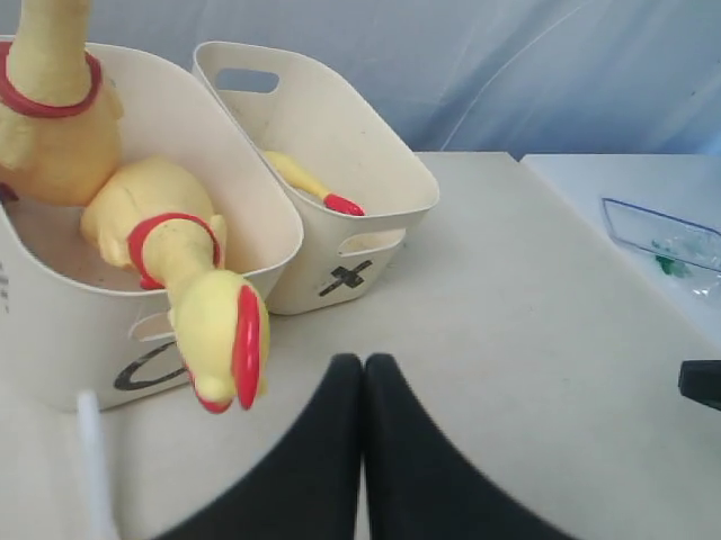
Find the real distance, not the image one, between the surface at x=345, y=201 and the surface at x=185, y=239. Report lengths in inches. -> 8.2 inches.
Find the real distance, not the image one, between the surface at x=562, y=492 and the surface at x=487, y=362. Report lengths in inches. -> 5.5 inches.
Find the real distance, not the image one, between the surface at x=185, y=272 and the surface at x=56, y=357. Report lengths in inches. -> 5.2 inches.
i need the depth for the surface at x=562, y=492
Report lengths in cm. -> 51.1 centimeters.
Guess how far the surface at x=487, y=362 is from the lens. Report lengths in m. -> 0.596 meters.
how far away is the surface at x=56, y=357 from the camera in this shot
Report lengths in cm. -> 33.0 centimeters.
